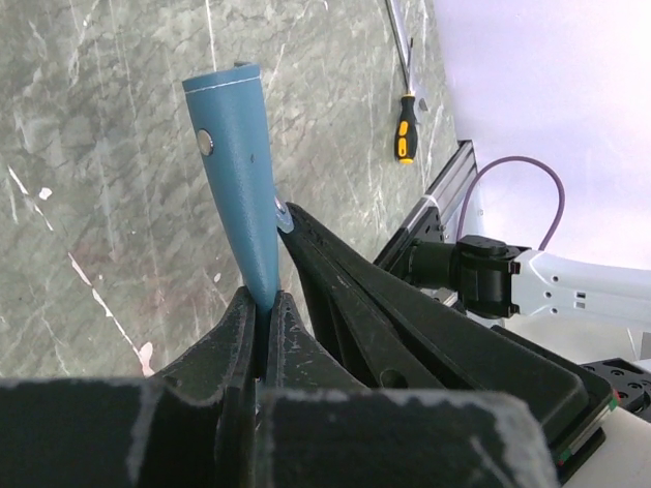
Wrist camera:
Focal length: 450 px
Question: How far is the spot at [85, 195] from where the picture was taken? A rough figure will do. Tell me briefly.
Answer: Roughly 26cm from the viewpoint.

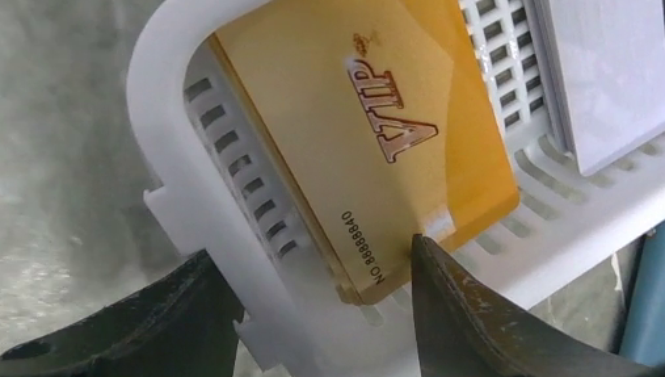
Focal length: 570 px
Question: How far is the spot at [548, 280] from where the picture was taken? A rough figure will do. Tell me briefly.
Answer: Roughly 15cm from the viewpoint.

